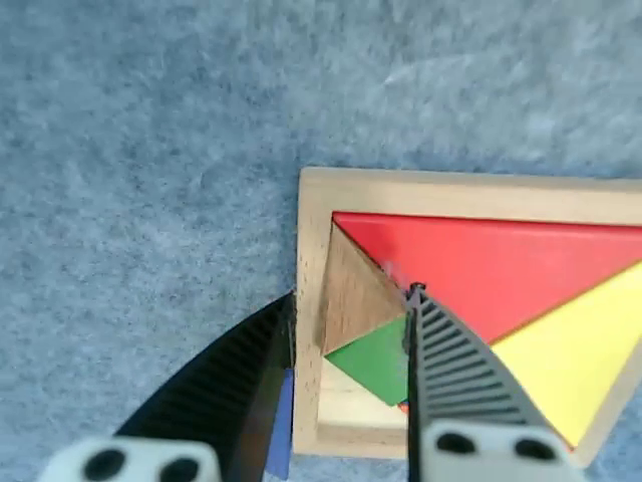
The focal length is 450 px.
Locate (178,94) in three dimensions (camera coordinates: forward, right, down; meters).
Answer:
(0.116, -0.036, -0.037)

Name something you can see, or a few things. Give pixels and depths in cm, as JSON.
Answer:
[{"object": "square wooden tray", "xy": [452, 181], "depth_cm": 12.0}]

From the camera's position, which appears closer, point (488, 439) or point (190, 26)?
point (488, 439)

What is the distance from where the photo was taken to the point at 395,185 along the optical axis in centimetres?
11.8

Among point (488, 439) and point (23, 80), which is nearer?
point (488, 439)

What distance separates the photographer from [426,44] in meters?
0.109

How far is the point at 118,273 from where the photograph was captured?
0.483 ft

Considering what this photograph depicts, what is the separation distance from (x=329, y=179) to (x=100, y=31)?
0.065 m

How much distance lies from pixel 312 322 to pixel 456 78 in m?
0.082

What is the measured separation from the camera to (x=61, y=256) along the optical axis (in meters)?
0.144

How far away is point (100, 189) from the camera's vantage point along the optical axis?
13.1 centimetres

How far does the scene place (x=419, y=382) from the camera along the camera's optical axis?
92 mm

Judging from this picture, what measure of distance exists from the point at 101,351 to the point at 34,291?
0.032m

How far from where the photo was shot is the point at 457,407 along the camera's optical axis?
8.4cm

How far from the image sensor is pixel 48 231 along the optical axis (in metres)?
0.139

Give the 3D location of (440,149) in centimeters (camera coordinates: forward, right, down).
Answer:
(12.3, 3.3, -2.5)

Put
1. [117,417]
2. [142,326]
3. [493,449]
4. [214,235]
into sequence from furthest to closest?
[117,417] > [142,326] > [214,235] > [493,449]

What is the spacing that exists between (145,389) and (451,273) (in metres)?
0.124
